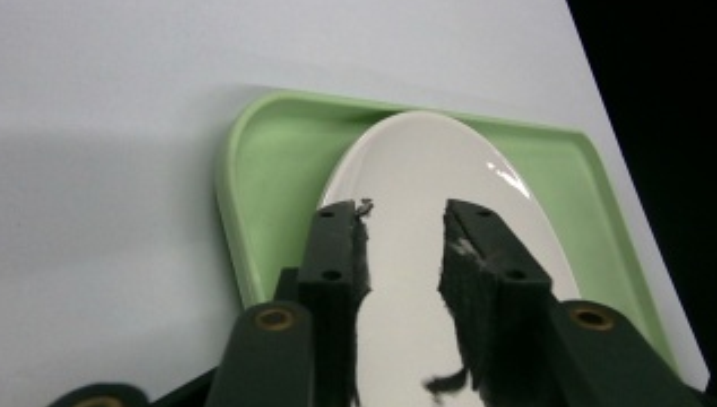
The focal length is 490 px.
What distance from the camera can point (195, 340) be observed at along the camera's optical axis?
0.423 feet

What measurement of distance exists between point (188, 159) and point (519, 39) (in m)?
0.348

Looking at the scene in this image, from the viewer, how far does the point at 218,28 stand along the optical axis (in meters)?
0.169

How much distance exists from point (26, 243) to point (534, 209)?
0.764 feet

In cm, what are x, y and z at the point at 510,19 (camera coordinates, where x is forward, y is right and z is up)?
(41.1, 12.7, 15.5)

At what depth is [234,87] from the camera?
0.544 ft

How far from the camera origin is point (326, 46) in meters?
0.212

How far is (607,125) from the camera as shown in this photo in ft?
1.791

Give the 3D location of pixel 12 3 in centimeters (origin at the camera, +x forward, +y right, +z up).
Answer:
(12.2, -8.6, 5.0)

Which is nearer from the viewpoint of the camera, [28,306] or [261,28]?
[28,306]

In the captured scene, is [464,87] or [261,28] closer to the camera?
[261,28]

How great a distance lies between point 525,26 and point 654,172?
2.299ft

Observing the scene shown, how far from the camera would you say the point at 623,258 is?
41.0 cm

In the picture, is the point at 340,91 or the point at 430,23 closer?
the point at 340,91

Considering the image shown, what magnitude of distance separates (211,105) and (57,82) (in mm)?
44

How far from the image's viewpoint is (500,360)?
0.253 feet

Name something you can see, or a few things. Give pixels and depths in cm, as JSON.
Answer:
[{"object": "plate", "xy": [426, 163], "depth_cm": 23.3}]

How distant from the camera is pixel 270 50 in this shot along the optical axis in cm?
18.4
